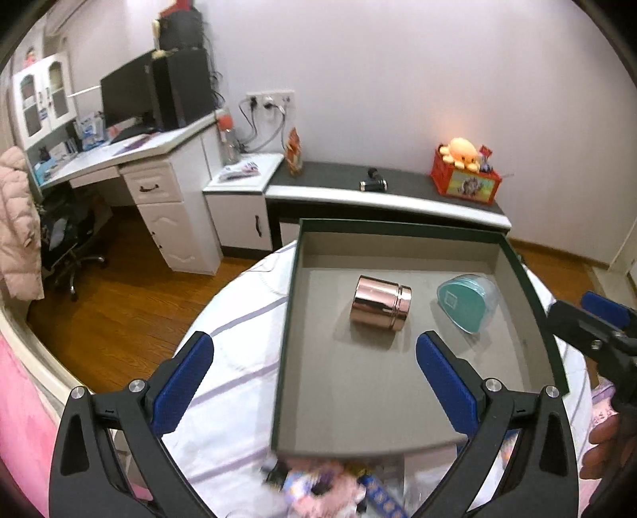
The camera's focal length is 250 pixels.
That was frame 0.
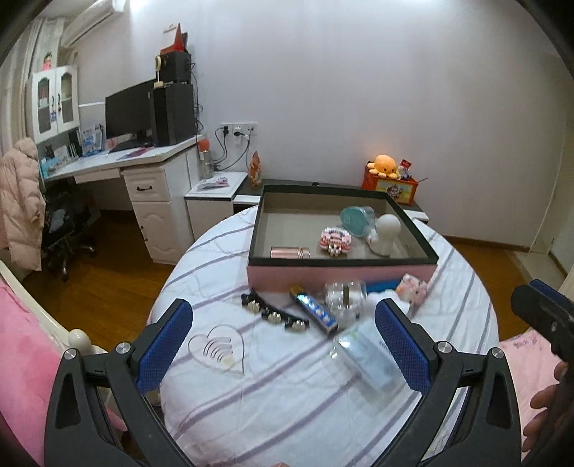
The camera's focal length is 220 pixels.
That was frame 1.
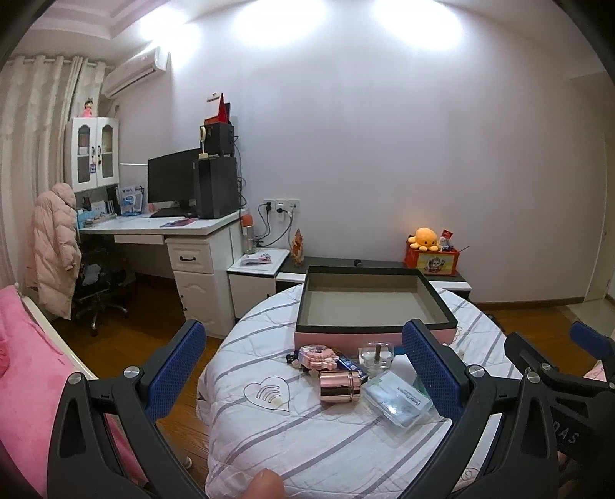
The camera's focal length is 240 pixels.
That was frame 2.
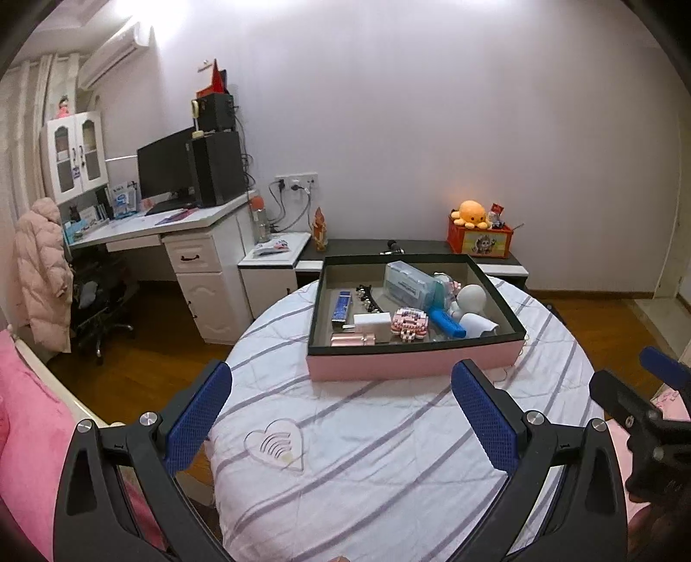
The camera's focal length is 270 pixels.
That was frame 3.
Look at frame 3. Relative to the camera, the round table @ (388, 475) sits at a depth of 0.204 metres.
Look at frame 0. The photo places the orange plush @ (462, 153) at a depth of 0.875 metres.
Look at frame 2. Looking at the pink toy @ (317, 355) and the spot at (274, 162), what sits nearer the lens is the pink toy @ (317, 355).
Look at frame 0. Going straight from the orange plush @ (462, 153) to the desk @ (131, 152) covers 1.412 metres.
